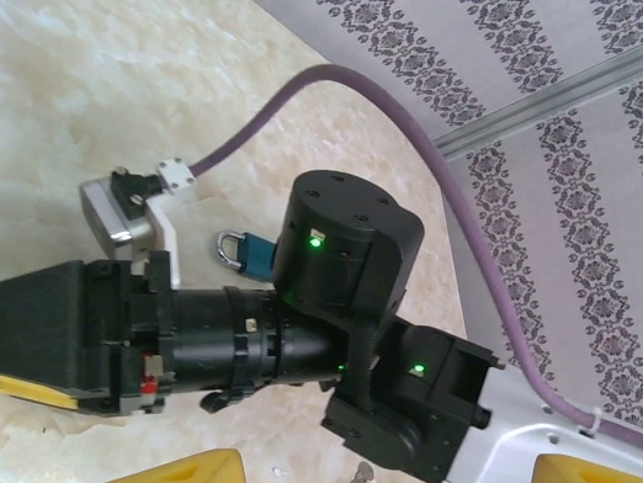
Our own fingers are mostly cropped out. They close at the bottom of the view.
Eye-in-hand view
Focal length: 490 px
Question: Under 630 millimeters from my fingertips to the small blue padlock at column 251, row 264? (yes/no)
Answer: yes

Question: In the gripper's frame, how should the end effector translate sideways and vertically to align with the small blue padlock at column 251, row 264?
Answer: 116 millimeters left / 81 millimeters down

